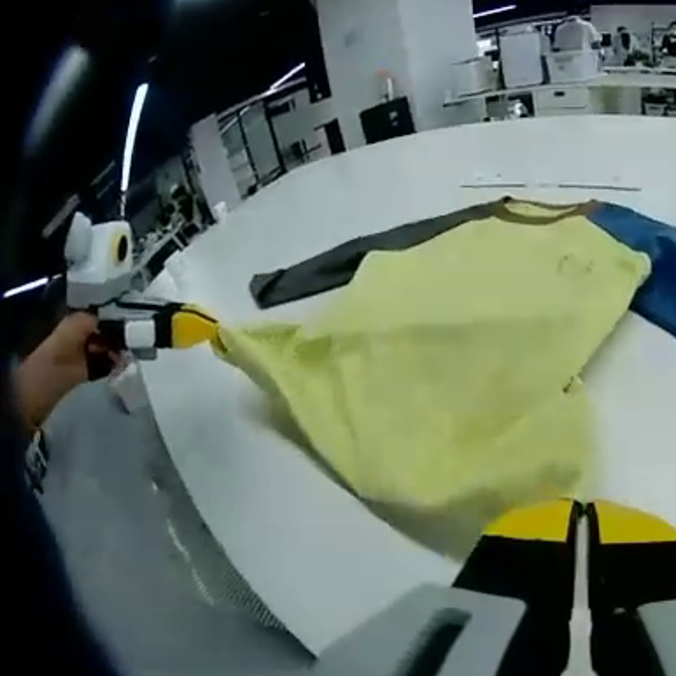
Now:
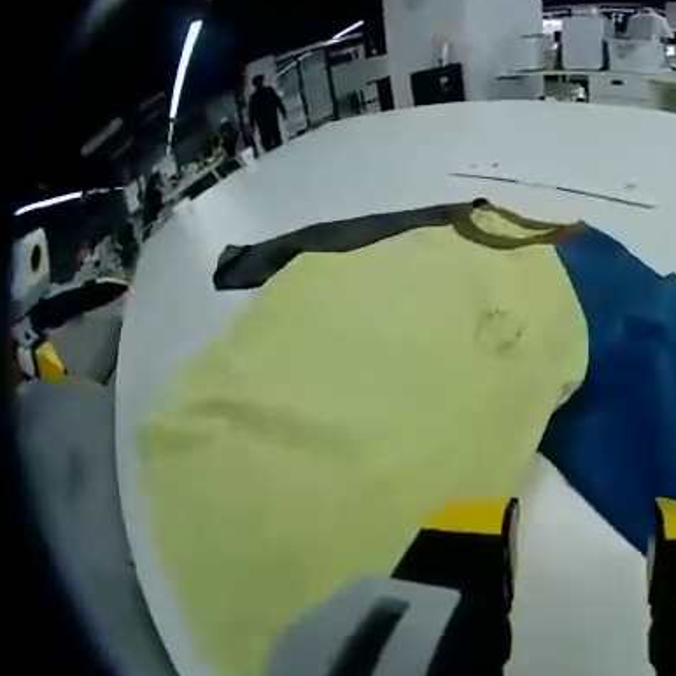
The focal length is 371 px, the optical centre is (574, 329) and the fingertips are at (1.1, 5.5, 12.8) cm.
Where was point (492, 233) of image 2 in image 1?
[531, 216]
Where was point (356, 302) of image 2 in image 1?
[441, 275]
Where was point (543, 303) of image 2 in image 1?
[600, 246]
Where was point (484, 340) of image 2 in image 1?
[567, 270]
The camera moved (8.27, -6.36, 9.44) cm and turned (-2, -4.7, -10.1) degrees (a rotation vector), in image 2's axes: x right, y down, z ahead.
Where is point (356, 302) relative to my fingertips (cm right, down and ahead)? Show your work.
Match in image 1: (441, 275)
Lens distortion: too large to triangulate
Depth by eye ≈ 25.5 cm
Right of the camera ≈ -17.1 cm
Down from the camera ≈ -2.2 cm
From the fingertips = (right, down, depth) - fingertips = (-17.1, -2.2, 25.5) - (1.1, 5.5, 12.8) = (-18.2, -7.7, 12.7) cm
Between the fingers? no
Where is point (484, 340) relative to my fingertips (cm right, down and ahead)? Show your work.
Match in image 1: (567, 270)
Lens distortion: small
Without the rotation = (567, 270) rotated by (2, 4.7, 10.1) degrees = (609, 259)
Disparity in x = 609 - 484 = 125 px
Pixels from centre = 609 - 574 = 35 px
Depth = (focal length · move right - pixels from centre · move ahead) / disparity = (371 · 8.27 - 35 · 9.44) / 125 = (3068.17 - 330.4) / 125 = 2737.77 / 125 = 21.9 cm
Right of the camera = (x - centre x) · depth / focal length = (484 - 574) · 21.9 / 371 = -5.3 cm
Down from the camera = (y - centre y) · depth / focal length = (340 - 329) · 21.9 / 371 = 0.6 cm
From the fingertips = (right, down, depth) - fingertips = (-5.3, 0.6, 21.9) - (1.1, 5.5, 12.8) = (-6.4, -4.9, 9.1) cm
Between the fingers? no
